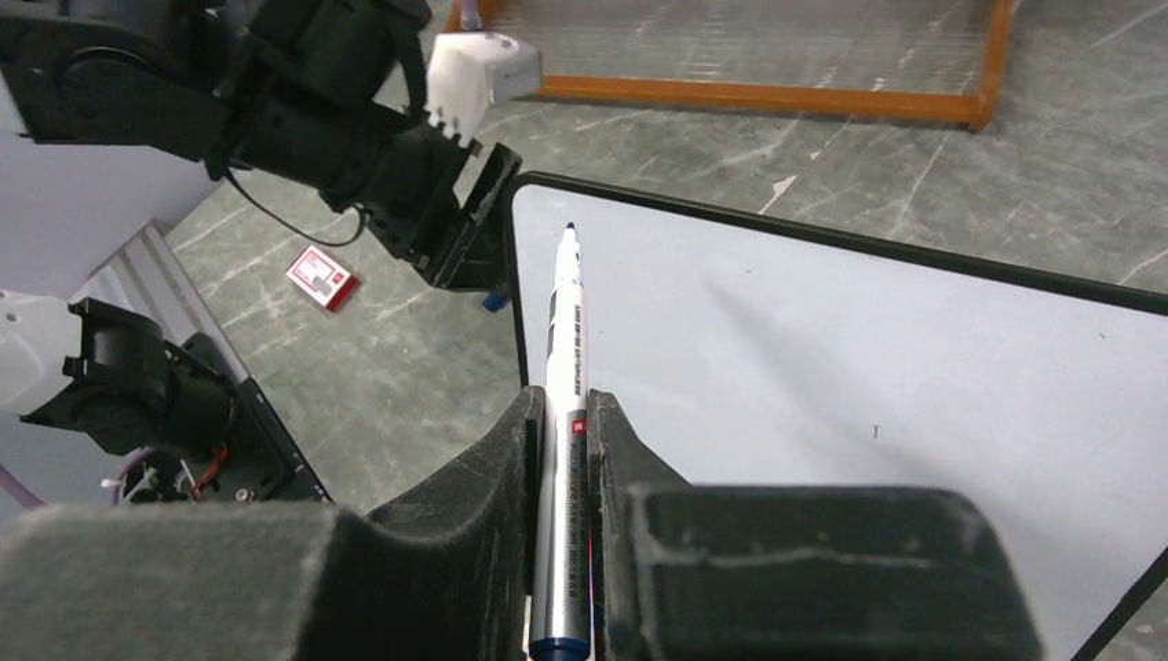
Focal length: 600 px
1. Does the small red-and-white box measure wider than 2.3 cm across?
yes
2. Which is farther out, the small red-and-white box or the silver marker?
the small red-and-white box
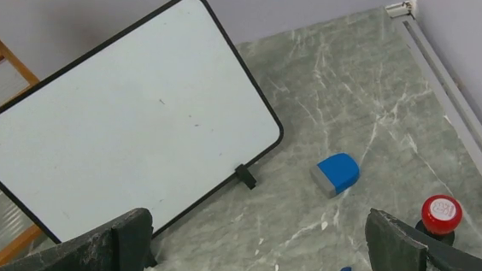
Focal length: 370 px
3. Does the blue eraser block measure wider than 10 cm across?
no
